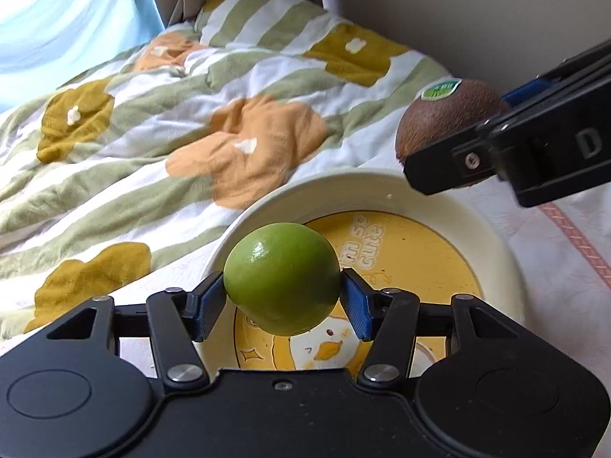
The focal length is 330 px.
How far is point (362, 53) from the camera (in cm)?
68.0
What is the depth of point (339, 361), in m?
0.18
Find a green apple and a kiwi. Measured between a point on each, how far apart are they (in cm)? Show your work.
Green apple: pixel (282, 273), depth ≈ 12.3 cm
Kiwi: pixel (428, 120), depth ≈ 12.4 cm
Offset across the image ≈ 8.4 cm
Depth offset = 12.4 - 12.3 = 0.1 cm
Total distance = √(offset across the image² + depth offset²) = √(8.4² + 0.1²) = 8.4 cm
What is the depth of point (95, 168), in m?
0.59
